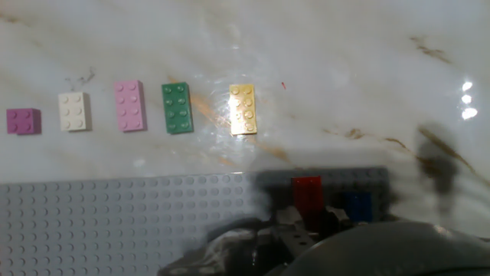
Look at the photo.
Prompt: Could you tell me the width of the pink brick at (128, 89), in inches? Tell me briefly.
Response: Around 0.7 in across.

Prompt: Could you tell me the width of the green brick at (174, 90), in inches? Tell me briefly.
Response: Around 0.6 in across.

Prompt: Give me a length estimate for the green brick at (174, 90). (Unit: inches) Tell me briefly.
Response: About 1.3 in, I think.

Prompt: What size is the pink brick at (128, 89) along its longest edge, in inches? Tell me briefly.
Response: Somewhere around 1.2 in.

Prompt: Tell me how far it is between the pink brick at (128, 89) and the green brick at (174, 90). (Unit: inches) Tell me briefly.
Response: Looks like 1.2 in.

